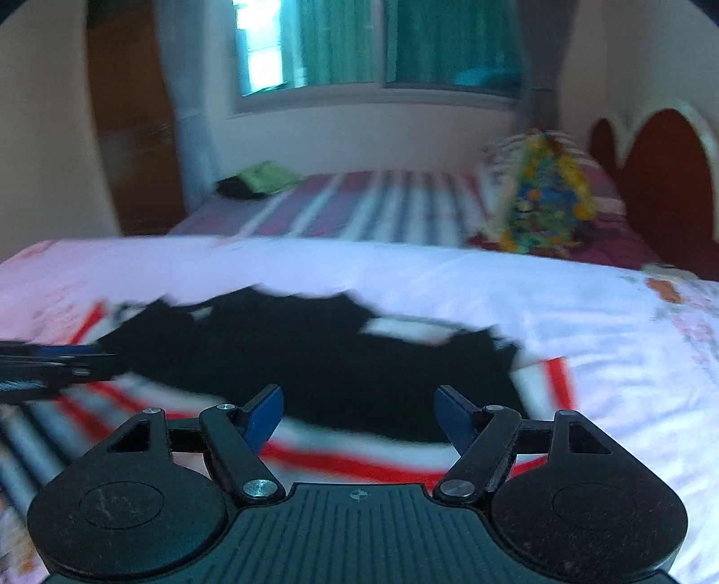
(1) Okay, how far behind the spot at pixel (570, 360) does the spot at pixel (459, 276) sit? In centimetres, please. Number only.
Solution: 11
(2) Estimate depth: the spot at pixel (234, 288). In centimetres, please. Number only.
Solution: 34
(3) camera to the spot at pixel (406, 75) distance pls
In centimetres, please. Number only.
Solution: 143
(4) Given 370 centimeters, is the spot at pixel (138, 186) nearer the camera than that? True or false?
Solution: true
(5) Is the spot at pixel (574, 520) less than 2.6 centimeters out from the lens? True or false?
Solution: false
(6) The spot at pixel (287, 508): less than 10 centimeters from camera? True or false?
Solution: true
